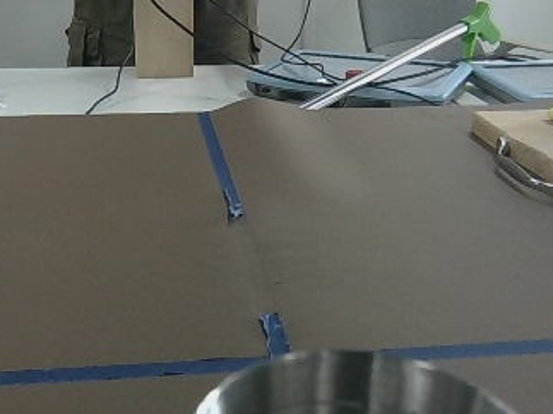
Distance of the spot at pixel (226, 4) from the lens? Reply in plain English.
1.642 m from the camera.
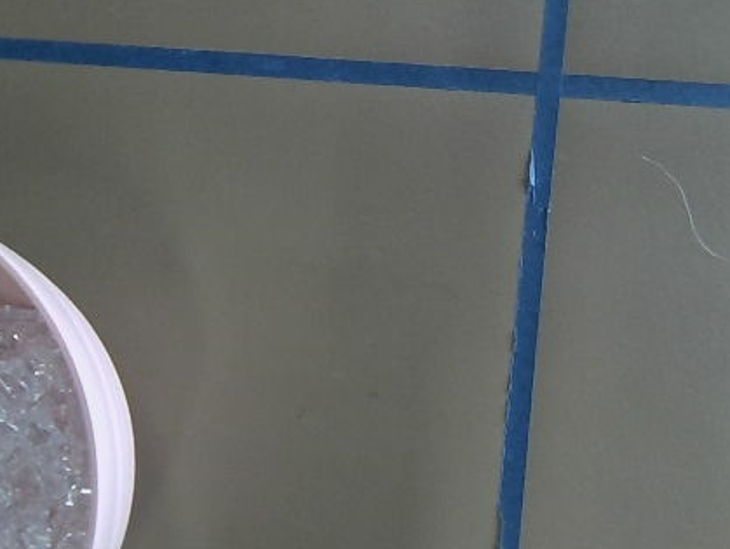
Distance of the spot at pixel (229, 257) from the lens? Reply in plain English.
0.358 m from the camera.
